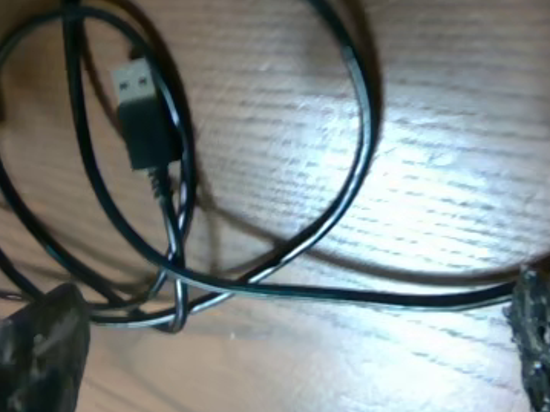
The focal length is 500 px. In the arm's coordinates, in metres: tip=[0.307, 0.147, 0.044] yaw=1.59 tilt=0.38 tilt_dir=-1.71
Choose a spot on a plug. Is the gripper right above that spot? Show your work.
Plug: at (153, 143)
Going straight down, the gripper lands at: (359, 203)
Gap right in the image ≈ -0.065 m
Gap up in the image ≈ 0.011 m
Image right, in the arm's axes = (cos(yaw), sin(yaw)) = (cos(1.59), sin(1.59)) = (-0.019, 1.000)
Image up, in the arm's axes = (-sin(yaw), cos(yaw)) = (-1.000, -0.019)
Move = gap right * image right + gap up * image up = -0.065 * (-0.019, 1.000) + 0.011 * (-1.000, -0.019) = (-0.010, -0.065) m
Target = tip + move = (0.307, 0.147) + (-0.010, -0.065) = (0.297, 0.082) m
Distance to move = sqrt((-0.010)^2 + (-0.065)^2) = 0.066 m
Lined up (within 0.02 m)? 0.066 >= 0.02, so no
